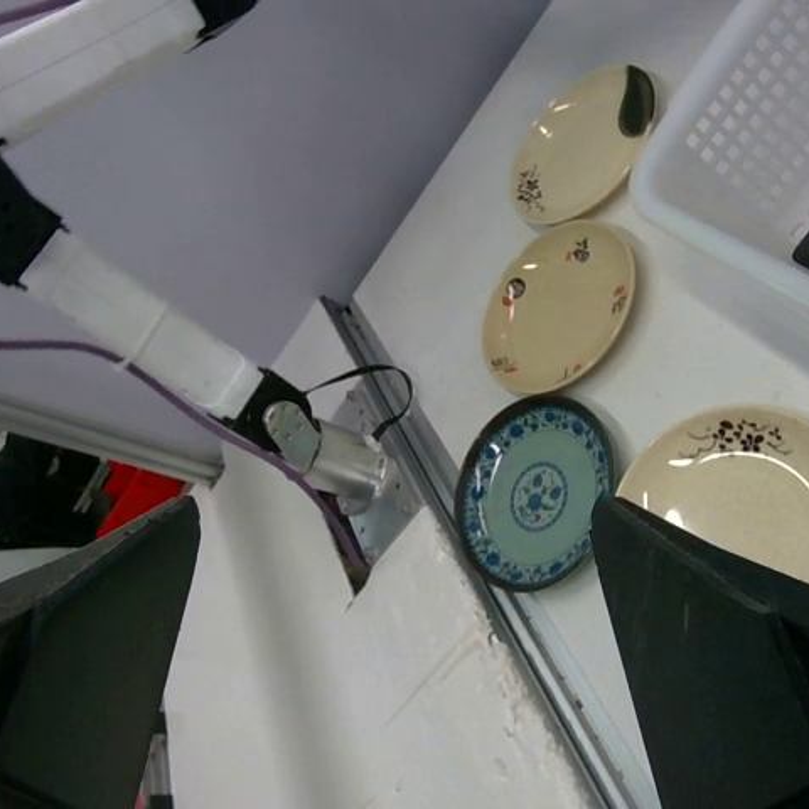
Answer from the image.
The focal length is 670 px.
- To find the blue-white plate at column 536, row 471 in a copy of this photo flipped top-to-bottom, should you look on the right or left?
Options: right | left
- right
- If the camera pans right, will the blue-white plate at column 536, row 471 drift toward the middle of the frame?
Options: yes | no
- yes
